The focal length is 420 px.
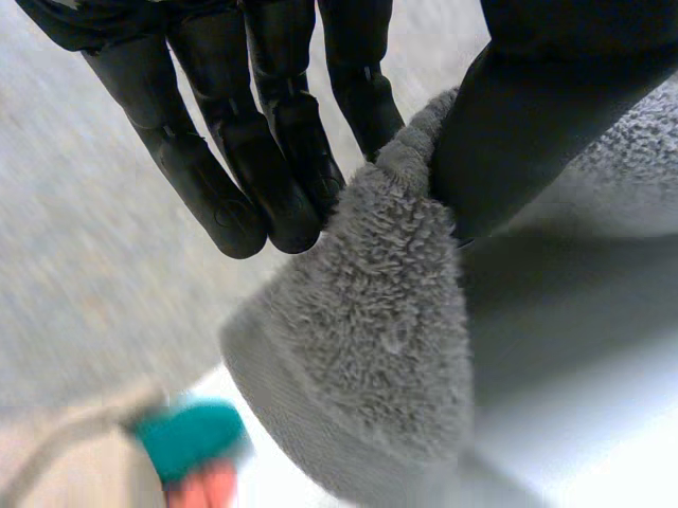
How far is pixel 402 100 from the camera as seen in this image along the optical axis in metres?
0.655

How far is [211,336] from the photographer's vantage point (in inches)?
22.39

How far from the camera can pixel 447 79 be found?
26.57 inches

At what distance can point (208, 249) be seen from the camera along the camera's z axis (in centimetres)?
55.5
